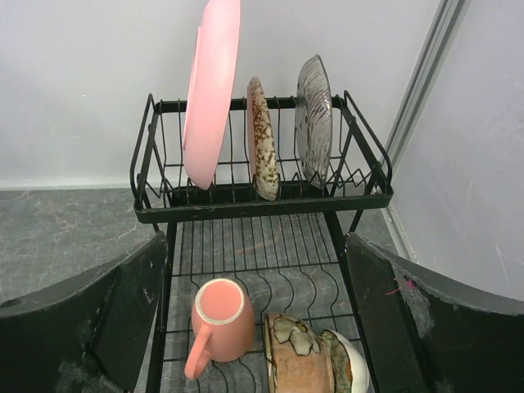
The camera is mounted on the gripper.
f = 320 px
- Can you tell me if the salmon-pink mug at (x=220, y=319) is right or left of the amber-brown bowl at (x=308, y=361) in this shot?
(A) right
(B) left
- (B) left
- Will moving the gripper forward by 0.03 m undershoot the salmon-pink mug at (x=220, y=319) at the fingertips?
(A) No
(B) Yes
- (B) Yes
